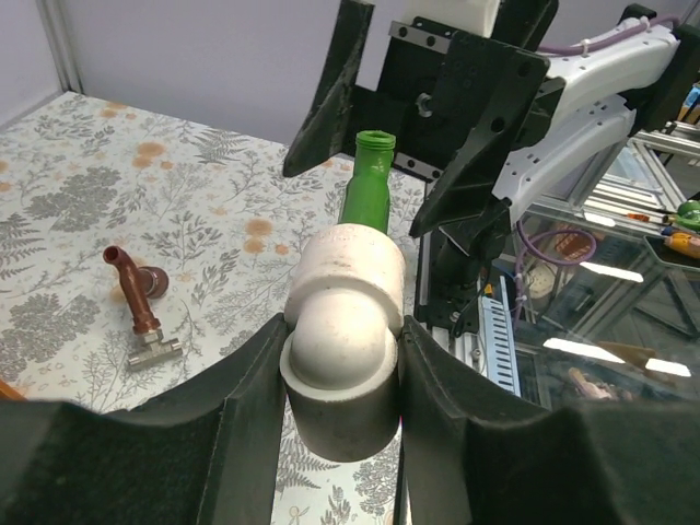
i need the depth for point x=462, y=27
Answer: 264 mm
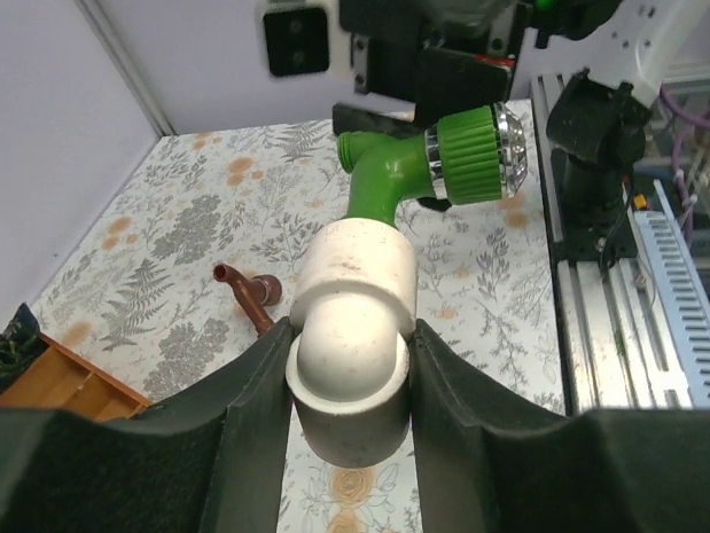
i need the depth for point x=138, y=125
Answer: 892 mm
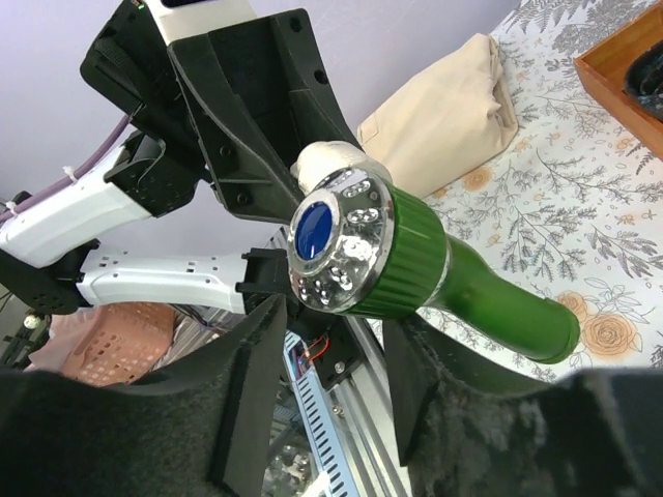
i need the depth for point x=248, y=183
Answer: 241 mm
